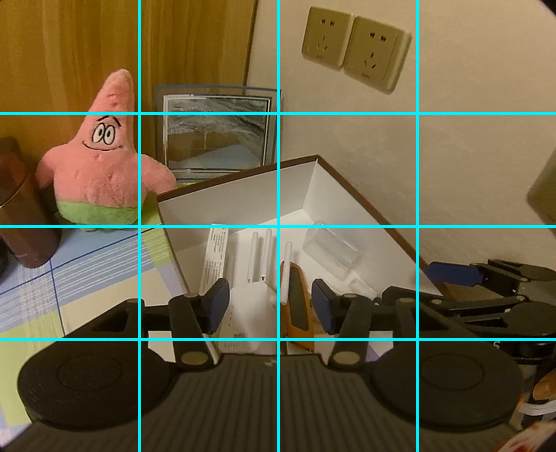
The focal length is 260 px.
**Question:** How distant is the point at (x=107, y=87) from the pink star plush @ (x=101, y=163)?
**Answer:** Measured in 3D, the distance from the pink star plush @ (x=101, y=163) to the point at (x=107, y=87) is 0.116 m.

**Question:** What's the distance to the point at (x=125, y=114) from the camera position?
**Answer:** The distance from the camera to the point at (x=125, y=114) is 0.319 m.

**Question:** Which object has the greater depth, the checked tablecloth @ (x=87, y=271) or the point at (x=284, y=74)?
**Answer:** Checking the checked tablecloth @ (x=87, y=271) against the point at (x=284, y=74), the farther from the camera turns out to be the point at (x=284, y=74).

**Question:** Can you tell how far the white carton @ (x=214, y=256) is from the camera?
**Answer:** Seen from the camera, the white carton @ (x=214, y=256) lies at a depth of 0.330 m.

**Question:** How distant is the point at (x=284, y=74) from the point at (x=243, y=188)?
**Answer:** The point at (x=284, y=74) lies at a distance from the point at (x=243, y=188) of about 0.235 m.

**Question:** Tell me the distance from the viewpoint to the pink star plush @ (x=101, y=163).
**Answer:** The range from the camera to the pink star plush @ (x=101, y=163) is 0.294 m.

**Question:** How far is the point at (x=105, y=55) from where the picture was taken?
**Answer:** The photo places the point at (x=105, y=55) at a depth of 0.277 m.

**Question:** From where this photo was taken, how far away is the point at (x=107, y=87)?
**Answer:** The photo places the point at (x=107, y=87) at a depth of 0.284 m.

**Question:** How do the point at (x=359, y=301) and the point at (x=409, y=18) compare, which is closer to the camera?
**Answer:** In this photo, of the point at (x=359, y=301) and the point at (x=409, y=18), the one closer to the camera is the point at (x=359, y=301).

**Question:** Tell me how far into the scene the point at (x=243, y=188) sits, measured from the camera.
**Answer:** The estimated depth of the point at (x=243, y=188) from the camera is 0.350 m.

